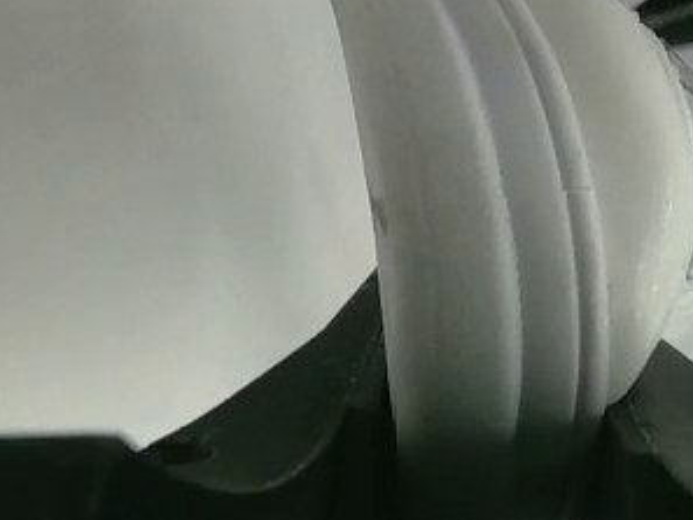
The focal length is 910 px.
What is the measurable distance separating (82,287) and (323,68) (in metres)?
0.158

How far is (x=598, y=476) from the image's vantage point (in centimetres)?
9.2

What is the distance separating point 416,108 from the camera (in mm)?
91

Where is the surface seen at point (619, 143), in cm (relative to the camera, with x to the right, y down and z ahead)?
(3.0, -1.3, 9.5)

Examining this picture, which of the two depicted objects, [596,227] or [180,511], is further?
[596,227]

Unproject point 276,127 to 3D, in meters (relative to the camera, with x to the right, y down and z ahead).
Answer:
(-0.028, -0.054, 0.376)

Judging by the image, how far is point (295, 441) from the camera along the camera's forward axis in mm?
81

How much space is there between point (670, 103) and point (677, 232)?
1.5cm

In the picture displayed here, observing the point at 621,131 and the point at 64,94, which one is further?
the point at 64,94

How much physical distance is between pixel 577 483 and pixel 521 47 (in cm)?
4.8

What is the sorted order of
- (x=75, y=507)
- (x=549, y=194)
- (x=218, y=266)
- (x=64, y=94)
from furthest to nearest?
(x=218, y=266), (x=64, y=94), (x=549, y=194), (x=75, y=507)

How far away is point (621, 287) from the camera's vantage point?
0.093 meters

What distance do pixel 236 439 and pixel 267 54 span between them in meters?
0.306

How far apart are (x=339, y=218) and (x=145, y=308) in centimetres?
12.0

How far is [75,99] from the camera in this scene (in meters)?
0.291

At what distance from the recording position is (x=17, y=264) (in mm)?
275

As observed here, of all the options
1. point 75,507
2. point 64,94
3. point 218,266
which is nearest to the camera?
point 75,507

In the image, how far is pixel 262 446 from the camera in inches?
3.12

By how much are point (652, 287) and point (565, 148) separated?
0.059ft

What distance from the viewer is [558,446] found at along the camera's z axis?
9.7 cm

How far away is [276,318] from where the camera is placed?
14.81 inches

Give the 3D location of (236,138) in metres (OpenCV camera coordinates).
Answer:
(-0.041, -0.047, 0.356)

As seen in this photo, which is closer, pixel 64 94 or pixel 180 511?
pixel 180 511
